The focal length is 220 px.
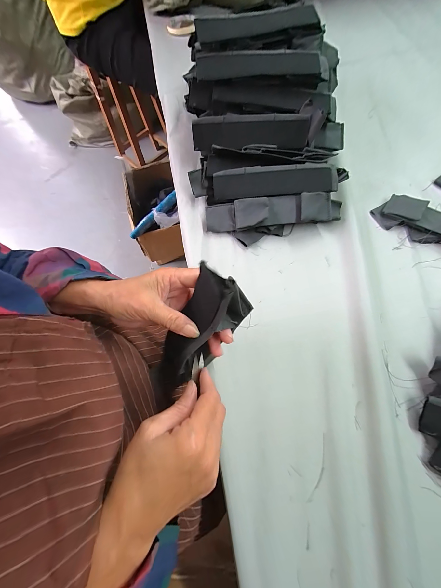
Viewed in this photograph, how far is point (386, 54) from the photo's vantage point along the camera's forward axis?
1.708 ft

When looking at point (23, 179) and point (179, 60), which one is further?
point (23, 179)

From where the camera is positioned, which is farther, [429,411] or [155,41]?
[155,41]

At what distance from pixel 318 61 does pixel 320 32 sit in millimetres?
56

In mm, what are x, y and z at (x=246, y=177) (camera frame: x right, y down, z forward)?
(42, -188, 358)

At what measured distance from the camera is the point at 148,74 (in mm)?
772

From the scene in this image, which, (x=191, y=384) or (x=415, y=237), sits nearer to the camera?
(x=191, y=384)

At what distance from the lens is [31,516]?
0.130 metres

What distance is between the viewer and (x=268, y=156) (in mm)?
353

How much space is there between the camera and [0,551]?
0.113 metres

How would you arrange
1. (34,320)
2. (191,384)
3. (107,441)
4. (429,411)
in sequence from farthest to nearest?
(429,411) → (191,384) → (107,441) → (34,320)

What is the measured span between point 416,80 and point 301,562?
2.876 feet

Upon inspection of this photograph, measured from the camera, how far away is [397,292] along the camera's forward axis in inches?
13.03

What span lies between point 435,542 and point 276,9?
2.383ft

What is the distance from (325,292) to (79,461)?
13.19 inches

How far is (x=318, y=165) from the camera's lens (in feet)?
1.159

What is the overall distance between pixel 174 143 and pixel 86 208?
1.286 m

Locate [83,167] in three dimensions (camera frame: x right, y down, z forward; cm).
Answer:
(-94.0, -86.4, 152.3)

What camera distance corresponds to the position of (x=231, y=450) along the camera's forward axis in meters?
0.285

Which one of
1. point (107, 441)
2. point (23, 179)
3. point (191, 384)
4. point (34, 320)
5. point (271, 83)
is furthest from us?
point (23, 179)

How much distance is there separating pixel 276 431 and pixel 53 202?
182.7cm

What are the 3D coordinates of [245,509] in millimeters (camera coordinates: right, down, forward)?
(29, 252, 261)

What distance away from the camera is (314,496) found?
254 millimetres
